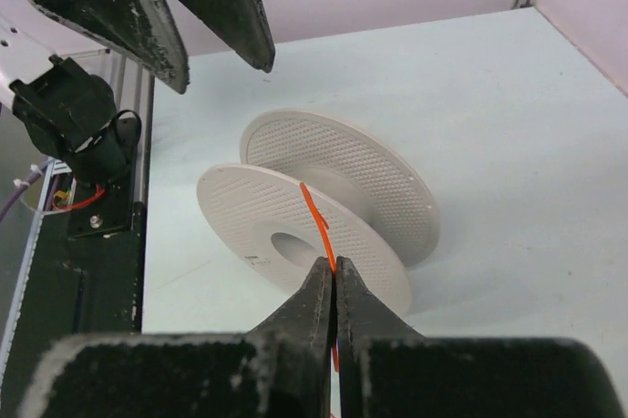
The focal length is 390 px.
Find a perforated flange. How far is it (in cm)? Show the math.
Position in the image: (299, 143)
Edges: (257, 118), (438, 231)
Span in the image = √((438 − 257)² + (231 − 118)²) = 213 px
Physical span ≈ 17.3 cm
Distance = focal length × physical span ÷ span in the image = 390 × 17.3 ÷ 213 = 31.7 cm
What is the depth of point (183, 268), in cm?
43.5
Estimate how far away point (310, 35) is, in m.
0.752
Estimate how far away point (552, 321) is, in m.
0.392
